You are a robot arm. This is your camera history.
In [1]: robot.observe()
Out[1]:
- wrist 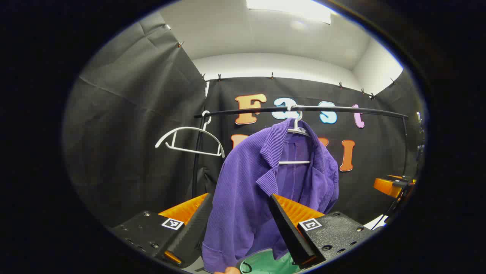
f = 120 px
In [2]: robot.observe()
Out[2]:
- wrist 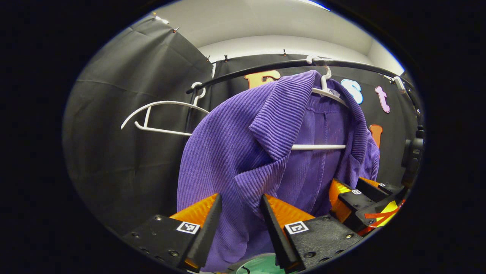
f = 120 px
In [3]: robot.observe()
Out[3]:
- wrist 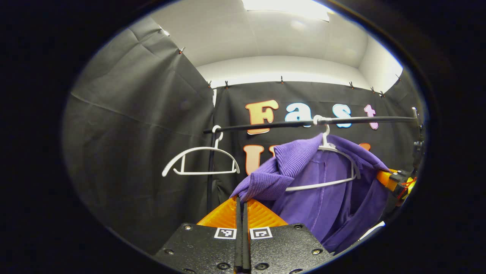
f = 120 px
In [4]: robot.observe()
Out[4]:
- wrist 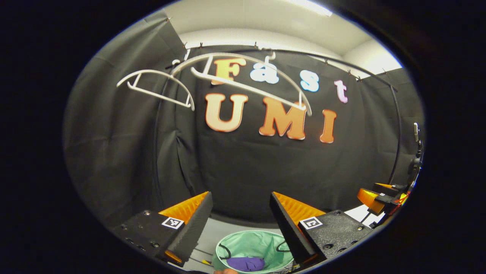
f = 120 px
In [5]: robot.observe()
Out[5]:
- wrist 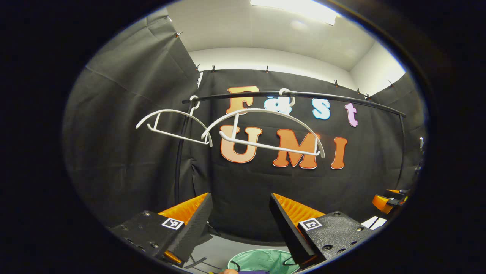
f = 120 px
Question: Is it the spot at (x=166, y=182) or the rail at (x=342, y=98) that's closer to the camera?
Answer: The rail at (x=342, y=98)

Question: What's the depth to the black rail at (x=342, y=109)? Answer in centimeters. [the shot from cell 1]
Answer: Roughly 26.3 cm

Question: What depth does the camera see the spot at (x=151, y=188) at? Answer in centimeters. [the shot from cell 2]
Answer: Roughly 43.4 cm

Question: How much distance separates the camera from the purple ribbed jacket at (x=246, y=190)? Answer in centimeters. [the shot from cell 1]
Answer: Roughly 20.1 cm

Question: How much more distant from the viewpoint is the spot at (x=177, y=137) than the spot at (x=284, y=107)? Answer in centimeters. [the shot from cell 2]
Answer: Roughly 51.9 cm

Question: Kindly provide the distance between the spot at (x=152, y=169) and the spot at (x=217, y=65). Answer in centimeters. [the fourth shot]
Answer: Roughly 101.2 cm

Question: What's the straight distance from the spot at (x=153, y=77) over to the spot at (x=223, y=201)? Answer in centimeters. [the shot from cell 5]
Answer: Roughly 111.0 cm

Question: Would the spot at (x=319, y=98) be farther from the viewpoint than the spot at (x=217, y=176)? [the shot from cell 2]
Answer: Yes

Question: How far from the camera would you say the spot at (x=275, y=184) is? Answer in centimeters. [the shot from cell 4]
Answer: Roughly 89.1 cm

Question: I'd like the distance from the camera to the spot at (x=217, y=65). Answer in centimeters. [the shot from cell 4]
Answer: Roughly 82.1 cm

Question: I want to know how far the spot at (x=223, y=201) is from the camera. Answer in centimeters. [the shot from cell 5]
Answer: Roughly 88.0 cm

